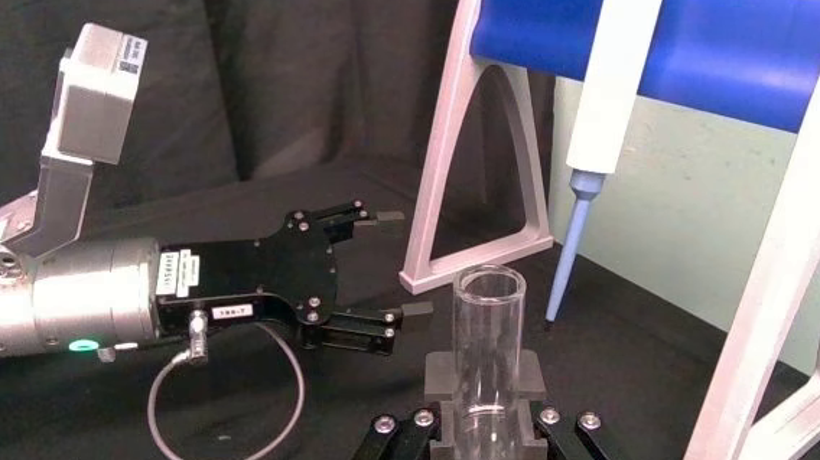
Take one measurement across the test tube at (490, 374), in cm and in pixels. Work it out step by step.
Physical size ≈ 1.5 cm
Edges: (456, 374), (517, 374)
Size in pixels = 517 - 456 = 61 px
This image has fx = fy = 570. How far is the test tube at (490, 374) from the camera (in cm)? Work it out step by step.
Distance = focal length · physical size / size in pixels = 570 · 1.5 / 61 = 14.0 cm
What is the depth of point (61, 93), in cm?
20.9
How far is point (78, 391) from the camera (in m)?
0.394
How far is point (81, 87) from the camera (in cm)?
20.7
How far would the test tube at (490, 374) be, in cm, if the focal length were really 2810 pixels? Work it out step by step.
Distance = focal length · physical size / size in pixels = 2810 · 1.5 / 61 = 69.1 cm
